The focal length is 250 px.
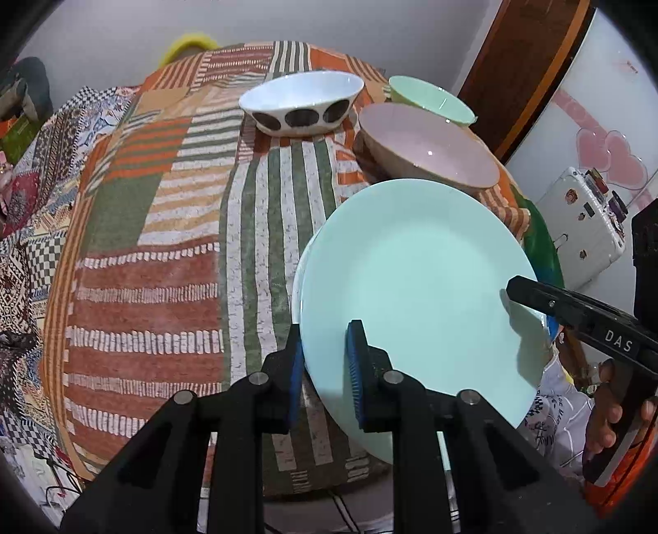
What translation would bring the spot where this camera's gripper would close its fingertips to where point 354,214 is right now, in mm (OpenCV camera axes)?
(14, -64, 12)

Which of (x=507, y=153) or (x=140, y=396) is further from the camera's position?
(x=507, y=153)

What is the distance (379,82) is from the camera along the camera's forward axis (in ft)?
1.676

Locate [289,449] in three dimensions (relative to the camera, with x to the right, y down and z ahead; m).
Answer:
(-0.025, 0.116, 0.127)

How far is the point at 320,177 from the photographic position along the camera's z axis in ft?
0.706

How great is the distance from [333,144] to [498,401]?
0.841ft

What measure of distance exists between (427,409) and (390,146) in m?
0.255

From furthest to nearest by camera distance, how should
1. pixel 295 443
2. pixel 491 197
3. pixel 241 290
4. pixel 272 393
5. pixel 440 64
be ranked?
pixel 440 64 → pixel 491 197 → pixel 241 290 → pixel 295 443 → pixel 272 393

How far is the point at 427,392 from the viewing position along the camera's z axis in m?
0.073

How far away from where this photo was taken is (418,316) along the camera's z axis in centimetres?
14.6

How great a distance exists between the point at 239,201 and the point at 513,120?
6.883ft

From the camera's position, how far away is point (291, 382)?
78mm

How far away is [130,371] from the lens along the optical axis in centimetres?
13.5

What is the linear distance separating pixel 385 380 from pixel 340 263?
71mm

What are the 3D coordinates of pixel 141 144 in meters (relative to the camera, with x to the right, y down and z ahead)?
(-0.248, -0.160, 0.235)

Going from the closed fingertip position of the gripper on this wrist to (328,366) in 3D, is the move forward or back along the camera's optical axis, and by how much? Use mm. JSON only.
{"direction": "back", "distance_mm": 21}

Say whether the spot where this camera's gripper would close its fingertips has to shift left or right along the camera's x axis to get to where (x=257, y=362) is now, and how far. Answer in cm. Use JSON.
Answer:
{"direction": "left", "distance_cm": 4.9}

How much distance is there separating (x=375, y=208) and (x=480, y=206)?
0.297 ft

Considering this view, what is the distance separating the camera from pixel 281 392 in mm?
73

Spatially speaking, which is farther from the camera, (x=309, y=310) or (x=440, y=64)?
(x=440, y=64)

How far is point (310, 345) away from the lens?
0.357ft

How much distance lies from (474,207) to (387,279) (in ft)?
0.312

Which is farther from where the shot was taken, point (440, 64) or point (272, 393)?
point (440, 64)

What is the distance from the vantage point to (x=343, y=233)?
5.41 inches

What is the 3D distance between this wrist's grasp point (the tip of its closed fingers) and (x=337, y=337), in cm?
1.3

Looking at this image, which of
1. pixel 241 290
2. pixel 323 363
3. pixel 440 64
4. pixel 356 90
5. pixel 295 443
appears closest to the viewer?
pixel 323 363

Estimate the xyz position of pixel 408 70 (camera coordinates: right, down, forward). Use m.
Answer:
(0.607, -1.514, 1.462)
